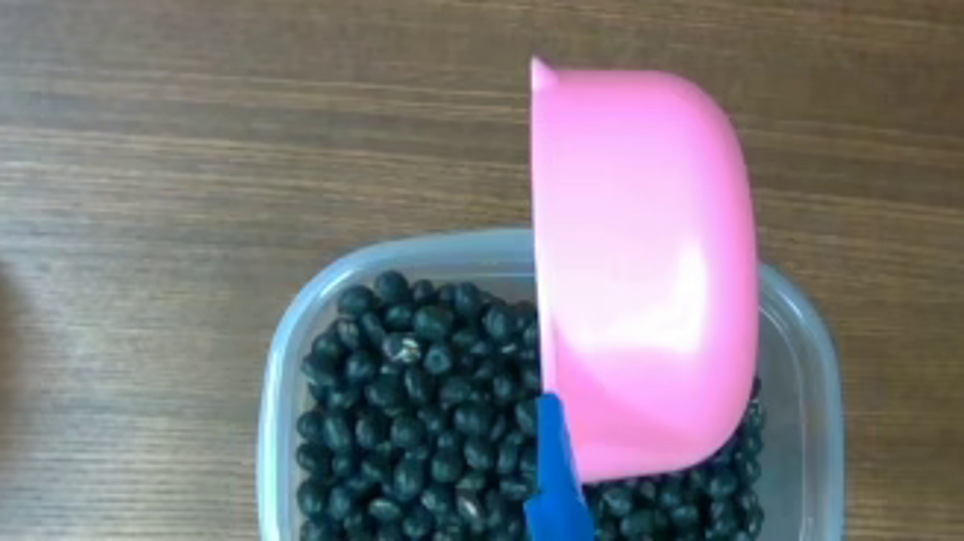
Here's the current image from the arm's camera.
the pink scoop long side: 6.2 centimeters
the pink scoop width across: 3.2 centimeters
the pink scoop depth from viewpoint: 13.7 centimeters
